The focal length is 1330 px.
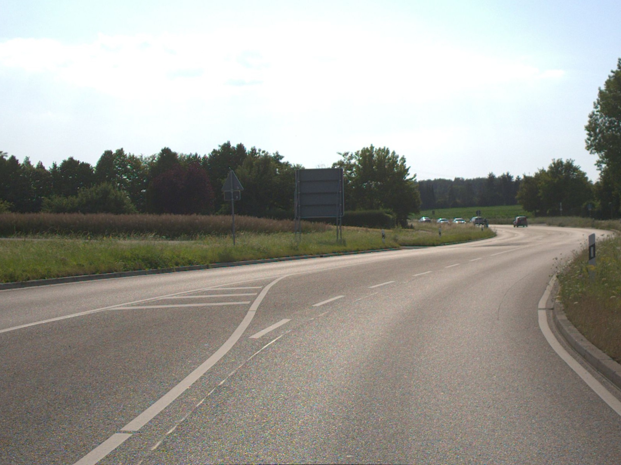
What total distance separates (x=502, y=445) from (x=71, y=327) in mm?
9854

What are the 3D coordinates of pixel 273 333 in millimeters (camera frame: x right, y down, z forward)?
(-473, 1283, 16951)

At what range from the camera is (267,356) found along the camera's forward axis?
14.3 metres

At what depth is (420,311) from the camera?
68.9 feet

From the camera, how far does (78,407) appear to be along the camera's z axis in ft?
34.0

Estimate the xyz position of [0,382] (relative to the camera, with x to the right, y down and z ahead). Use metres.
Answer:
(-2.77, 1.33, 11.85)

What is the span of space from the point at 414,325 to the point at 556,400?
754 centimetres

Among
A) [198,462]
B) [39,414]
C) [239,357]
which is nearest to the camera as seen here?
[198,462]

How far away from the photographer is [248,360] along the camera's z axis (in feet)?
45.5

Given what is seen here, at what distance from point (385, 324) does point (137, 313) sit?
412 cm

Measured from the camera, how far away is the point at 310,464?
27.0 ft

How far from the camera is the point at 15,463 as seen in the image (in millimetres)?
8047

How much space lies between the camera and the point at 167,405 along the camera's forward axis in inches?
415

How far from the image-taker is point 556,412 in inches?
415

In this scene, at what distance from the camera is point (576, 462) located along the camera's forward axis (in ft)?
27.5

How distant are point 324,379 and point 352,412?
1979 mm

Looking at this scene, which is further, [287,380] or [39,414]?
[287,380]

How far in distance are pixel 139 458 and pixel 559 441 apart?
2.89 meters

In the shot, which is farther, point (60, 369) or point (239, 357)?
point (239, 357)

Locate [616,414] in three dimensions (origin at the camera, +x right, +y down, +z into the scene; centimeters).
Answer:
(238, 142, 1039)

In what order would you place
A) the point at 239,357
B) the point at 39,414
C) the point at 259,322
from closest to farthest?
the point at 39,414 < the point at 239,357 < the point at 259,322

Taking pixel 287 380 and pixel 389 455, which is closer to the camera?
pixel 389 455

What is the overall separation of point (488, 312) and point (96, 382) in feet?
33.5
